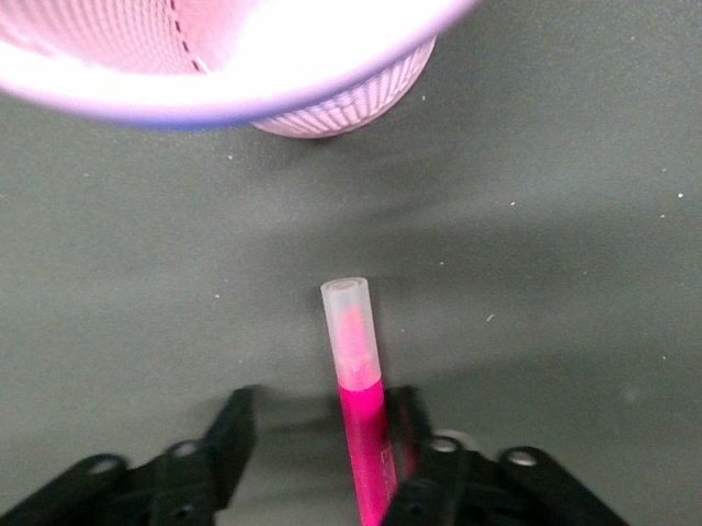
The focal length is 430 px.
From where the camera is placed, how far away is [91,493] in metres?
0.097

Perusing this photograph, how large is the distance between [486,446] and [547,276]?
0.068 metres

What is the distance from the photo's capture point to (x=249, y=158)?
13.7cm

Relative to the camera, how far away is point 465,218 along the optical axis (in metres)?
0.140

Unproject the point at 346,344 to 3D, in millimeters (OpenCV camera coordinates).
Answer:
(-3, 25, 140)

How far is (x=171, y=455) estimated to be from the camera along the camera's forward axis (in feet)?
0.370

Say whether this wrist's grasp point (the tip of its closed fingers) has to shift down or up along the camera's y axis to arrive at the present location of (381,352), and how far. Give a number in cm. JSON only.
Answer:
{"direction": "up", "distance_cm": 3.2}

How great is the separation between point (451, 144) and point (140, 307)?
120mm

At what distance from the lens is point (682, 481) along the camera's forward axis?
16.0cm

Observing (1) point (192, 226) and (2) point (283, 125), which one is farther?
(1) point (192, 226)

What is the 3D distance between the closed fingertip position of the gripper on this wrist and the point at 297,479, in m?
0.024

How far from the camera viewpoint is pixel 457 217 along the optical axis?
14.0cm

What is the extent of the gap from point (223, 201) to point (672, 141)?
0.145 m

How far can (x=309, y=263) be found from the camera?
14.5 cm

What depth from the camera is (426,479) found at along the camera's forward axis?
95 millimetres

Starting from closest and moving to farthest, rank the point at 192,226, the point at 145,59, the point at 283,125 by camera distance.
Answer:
the point at 145,59 < the point at 283,125 < the point at 192,226

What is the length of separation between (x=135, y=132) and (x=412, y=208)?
3.66 inches

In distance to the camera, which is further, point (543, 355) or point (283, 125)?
point (543, 355)

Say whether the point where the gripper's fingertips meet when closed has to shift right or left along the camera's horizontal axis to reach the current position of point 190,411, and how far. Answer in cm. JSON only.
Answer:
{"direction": "left", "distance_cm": 5.2}

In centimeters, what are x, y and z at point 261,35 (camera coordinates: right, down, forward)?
(-2.7, -6.8, 12.4)

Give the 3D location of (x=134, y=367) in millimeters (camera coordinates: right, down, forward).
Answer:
(-81, 37, 156)

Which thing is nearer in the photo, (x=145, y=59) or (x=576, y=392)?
(x=145, y=59)

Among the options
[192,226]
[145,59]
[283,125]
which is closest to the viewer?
[145,59]

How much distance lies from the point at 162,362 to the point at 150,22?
110 millimetres

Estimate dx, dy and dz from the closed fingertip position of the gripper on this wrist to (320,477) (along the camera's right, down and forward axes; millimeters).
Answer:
(-3, 19, 0)

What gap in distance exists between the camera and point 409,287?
0.478 ft
